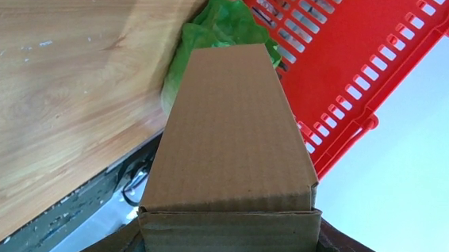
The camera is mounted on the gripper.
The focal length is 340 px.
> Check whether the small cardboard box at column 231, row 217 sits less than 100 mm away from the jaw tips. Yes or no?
Yes
